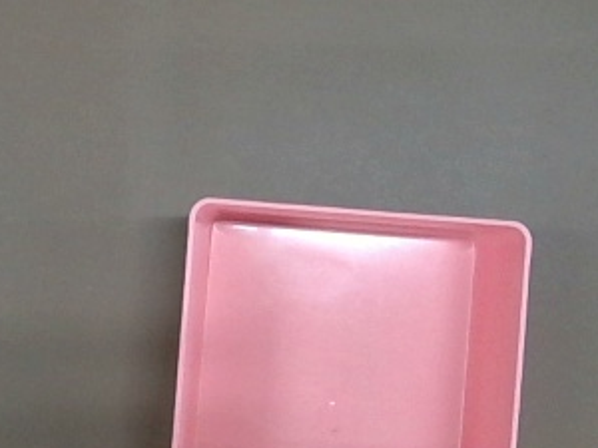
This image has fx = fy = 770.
<question>What's the distance from my viewpoint to the point at <423, 200>, in m? Tell me briefly.</question>
<answer>Estimated at 0.645 meters.</answer>
<question>What's the distance from my viewpoint to the point at <459, 409>, in m? Tell me briefly.</question>
<answer>Estimated at 0.644 meters.</answer>
<question>What's the distance from my viewpoint to the point at <479, 393>, in m? Tell me briefly.</question>
<answer>Estimated at 0.620 meters.</answer>
